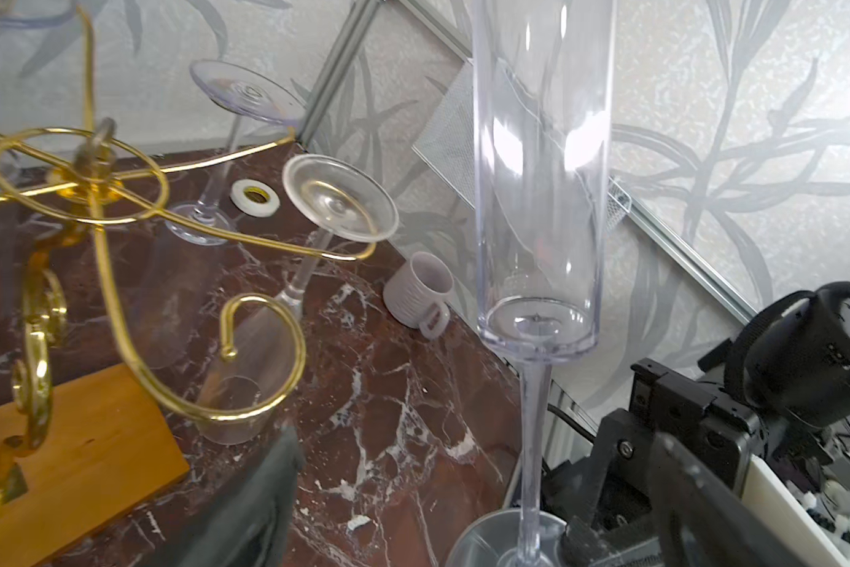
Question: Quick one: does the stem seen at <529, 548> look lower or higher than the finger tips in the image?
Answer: lower

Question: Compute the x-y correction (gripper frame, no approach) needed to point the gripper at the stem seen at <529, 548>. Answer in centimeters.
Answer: right 2.3 cm, down 9.5 cm

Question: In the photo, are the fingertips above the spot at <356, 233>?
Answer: no

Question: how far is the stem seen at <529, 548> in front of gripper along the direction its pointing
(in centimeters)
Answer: approx. 3.0 cm

